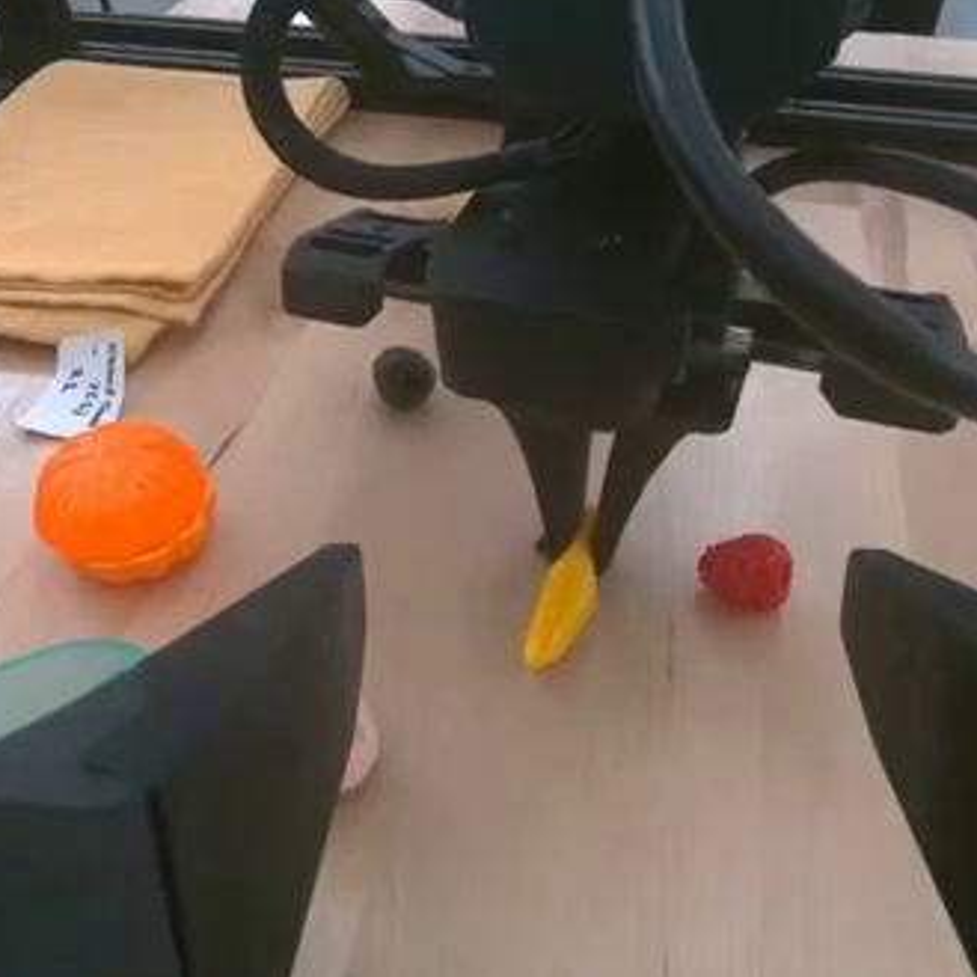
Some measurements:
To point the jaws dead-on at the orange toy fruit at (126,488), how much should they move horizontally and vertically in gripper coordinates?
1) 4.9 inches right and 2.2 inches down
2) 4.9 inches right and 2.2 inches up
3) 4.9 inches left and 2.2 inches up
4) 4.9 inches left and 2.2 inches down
4
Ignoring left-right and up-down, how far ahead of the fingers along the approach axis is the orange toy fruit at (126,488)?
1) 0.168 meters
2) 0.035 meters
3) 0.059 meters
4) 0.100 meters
1
